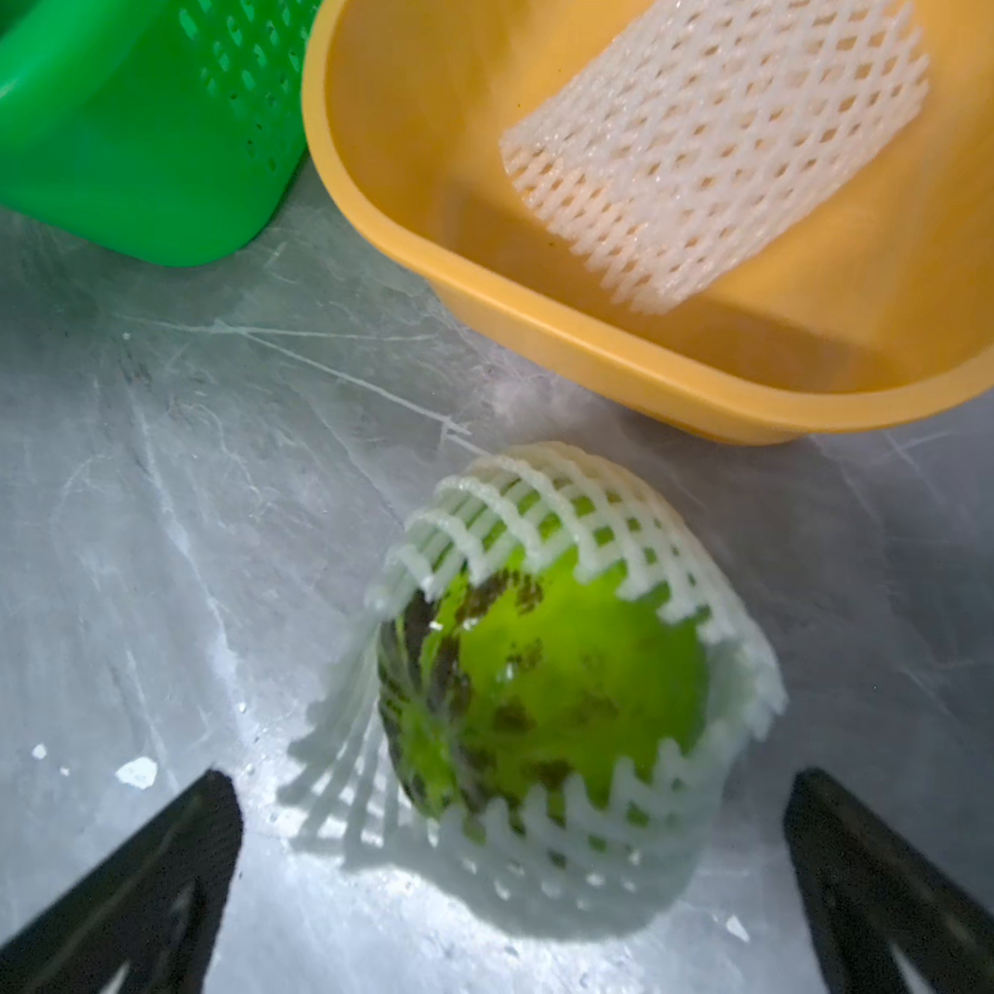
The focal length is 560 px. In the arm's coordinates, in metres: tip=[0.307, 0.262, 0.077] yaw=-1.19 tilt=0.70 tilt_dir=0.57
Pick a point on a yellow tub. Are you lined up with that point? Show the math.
Yellow tub: at (878, 260)
Where the gripper would land if lowered vertically: (536, 729)
Gap right in the image ~ 0.100 m
Gap up in the image ~ 0.124 m
Image right, in the arm's axes = (cos(yaw), sin(yaw)) = (cos(-1.19), sin(-1.19)) = (0.372, -0.928)
Image up, in the arm's axes = (-sin(yaw), cos(yaw)) = (0.928, 0.372)
Move = gap right * image right + gap up * image up = 0.100 * (0.372, -0.928) + 0.124 * (0.928, 0.372) = (0.152, -0.047) m
Target = tip + move = (0.307, 0.262) + (0.152, -0.047) = (0.459, 0.215) m
Length of the move = sqrt(0.152**2 + (-0.047)**2) = 0.159 m
Lined up (within 0.02 m)? 0.159 >= 0.02, so no
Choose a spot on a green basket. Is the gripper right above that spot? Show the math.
Green basket: at (121, 118)
Where the gripper would land if lowered vertically: (536, 729)
Gap right in the image ~ -0.091 m
Gap up in the image ~ 0.134 m
Image right, in the arm's axes = (cos(yaw), sin(yaw)) = (cos(-1.19), sin(-1.19)) = (0.372, -0.928)
Image up, in the arm's axes = (-sin(yaw), cos(yaw)) = (0.928, 0.372)
Move = gap right * image right + gap up * image up = -0.091 * (0.372, -0.928) + 0.134 * (0.928, 0.372) = (0.091, 0.134) m
Target = tip + move = (0.307, 0.262) + (0.091, 0.134) = (0.398, 0.396) m
Length of the move = sqrt(0.091**2 + 0.134**2) = 0.162 m
Lined up (within 0.02 m)? 0.162 >= 0.02, so no
